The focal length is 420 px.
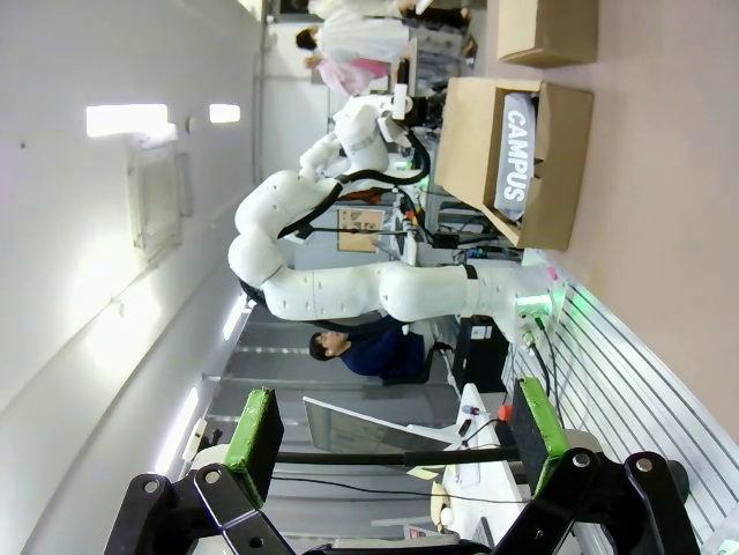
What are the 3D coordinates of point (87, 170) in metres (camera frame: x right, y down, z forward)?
(-1.544, -0.628, 1.891)

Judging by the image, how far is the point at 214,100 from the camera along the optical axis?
3692mm

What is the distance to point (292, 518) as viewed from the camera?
2390mm

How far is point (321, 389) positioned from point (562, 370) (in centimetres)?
316.5

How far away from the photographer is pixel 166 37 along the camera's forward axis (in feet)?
8.557

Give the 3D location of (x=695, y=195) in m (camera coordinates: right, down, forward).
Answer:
(0.318, -0.087, 0.316)

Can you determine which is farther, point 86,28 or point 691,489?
point 86,28

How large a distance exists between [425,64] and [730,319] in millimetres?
4409

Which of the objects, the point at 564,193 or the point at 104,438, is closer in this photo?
the point at 564,193

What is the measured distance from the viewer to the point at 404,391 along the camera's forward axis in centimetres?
377.6

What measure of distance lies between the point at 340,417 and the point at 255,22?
18.523 feet

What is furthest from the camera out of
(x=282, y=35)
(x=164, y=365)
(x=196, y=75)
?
(x=282, y=35)

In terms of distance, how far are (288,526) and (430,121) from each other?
2.446 meters

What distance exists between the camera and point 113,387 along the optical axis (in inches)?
83.69

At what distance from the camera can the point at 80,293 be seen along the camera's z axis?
73.24 inches

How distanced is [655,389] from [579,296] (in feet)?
0.948

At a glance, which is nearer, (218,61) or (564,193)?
(564,193)

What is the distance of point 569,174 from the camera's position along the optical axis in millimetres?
531

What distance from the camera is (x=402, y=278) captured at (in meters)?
0.846

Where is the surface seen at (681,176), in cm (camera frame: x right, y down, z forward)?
(31.7, -11.0, 33.4)

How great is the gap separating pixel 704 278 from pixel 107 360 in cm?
259.3

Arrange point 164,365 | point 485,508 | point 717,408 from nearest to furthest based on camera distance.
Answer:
point 717,408, point 485,508, point 164,365

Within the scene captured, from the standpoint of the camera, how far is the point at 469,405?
1.117m
